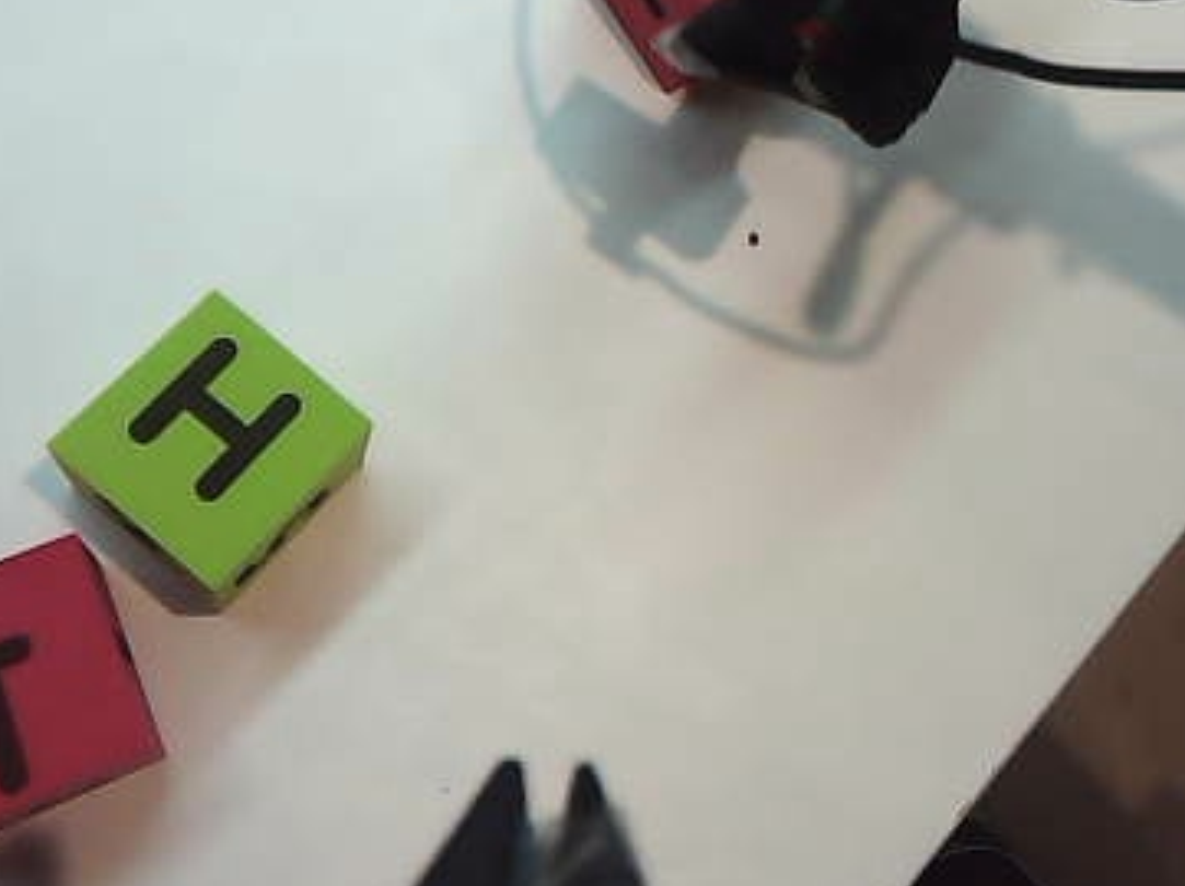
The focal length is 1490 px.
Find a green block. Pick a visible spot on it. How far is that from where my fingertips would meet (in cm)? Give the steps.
Where the fingertips would meet: pixel (542, 824), depth ≈ 9.5 cm
Green block: pixel (218, 438), depth ≈ 34.6 cm
Ahead = object depth − fingertip depth = 34.6 − 9.5 = 25.1 cm
Right of the fingertips ≈ -10.0 cm
Down from the fingertips ≈ 1.1 cm
Total distance = √(ahead² + right² + down²) = √(25.1² + (-10.0)² + 1.1²) = 27.0 cm
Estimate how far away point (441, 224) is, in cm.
42.9
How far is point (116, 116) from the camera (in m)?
0.417
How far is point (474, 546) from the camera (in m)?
0.400
